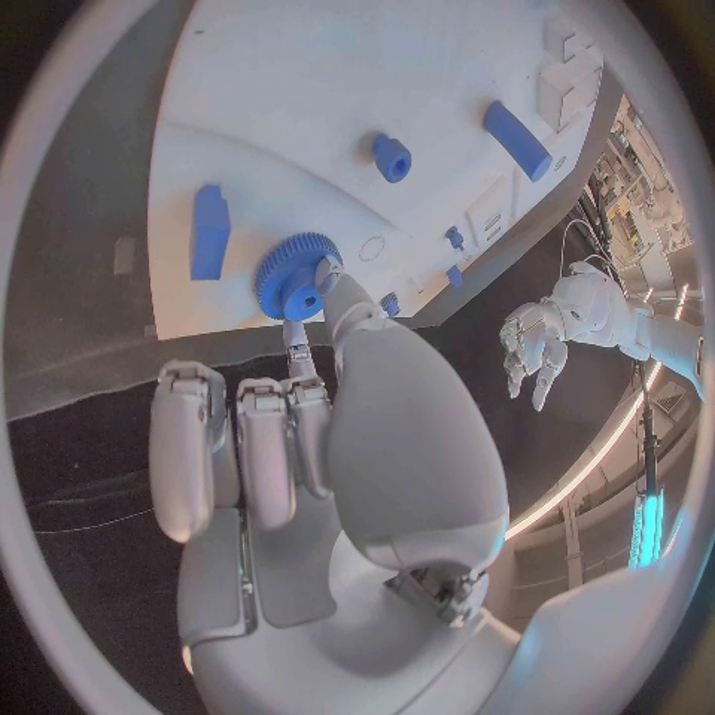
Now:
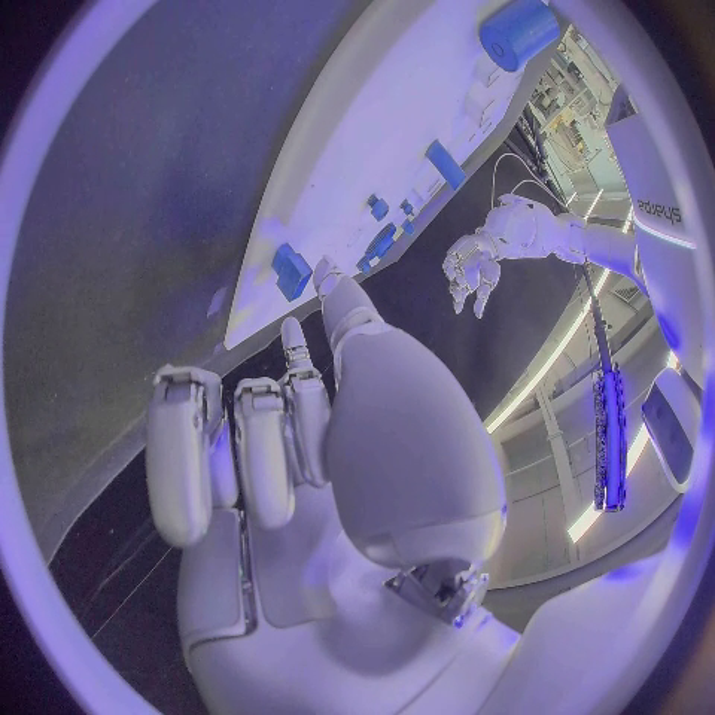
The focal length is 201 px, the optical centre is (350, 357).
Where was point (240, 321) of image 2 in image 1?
[181, 298]
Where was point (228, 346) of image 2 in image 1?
[172, 331]
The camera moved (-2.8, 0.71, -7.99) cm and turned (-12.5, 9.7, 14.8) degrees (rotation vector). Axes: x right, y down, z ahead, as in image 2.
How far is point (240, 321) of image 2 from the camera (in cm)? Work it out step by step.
In image 1: (181, 298)
Lens distortion: too large to triangulate
Depth ~ 14.6 cm
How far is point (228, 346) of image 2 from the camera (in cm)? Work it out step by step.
In image 1: (172, 331)
Lens distortion: too large to triangulate
Depth ~ 15.8 cm
